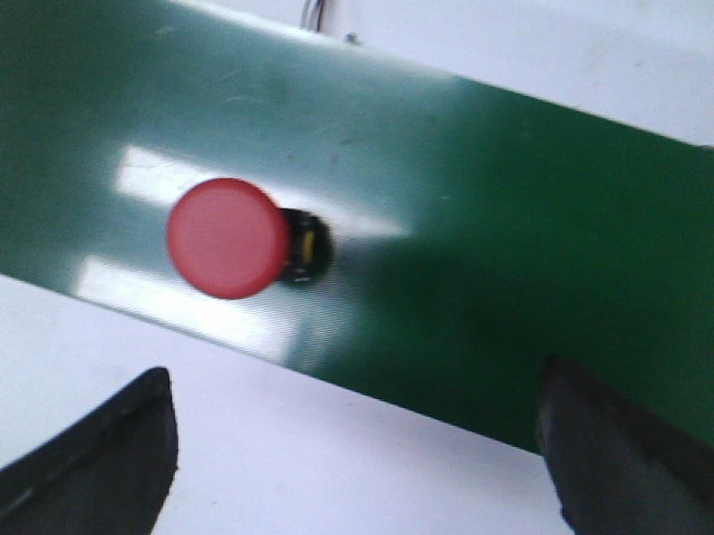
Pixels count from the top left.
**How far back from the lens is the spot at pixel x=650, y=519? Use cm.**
Looks like 7.7 centimetres.

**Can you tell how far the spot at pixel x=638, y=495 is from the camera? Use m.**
I'd estimate 0.080 metres.

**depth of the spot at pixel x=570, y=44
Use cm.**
Estimated at 29.6 centimetres.

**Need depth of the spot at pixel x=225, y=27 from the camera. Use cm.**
About 24.0 centimetres.

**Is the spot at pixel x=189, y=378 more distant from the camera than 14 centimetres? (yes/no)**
yes

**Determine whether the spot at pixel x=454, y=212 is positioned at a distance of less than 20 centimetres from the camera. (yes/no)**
no

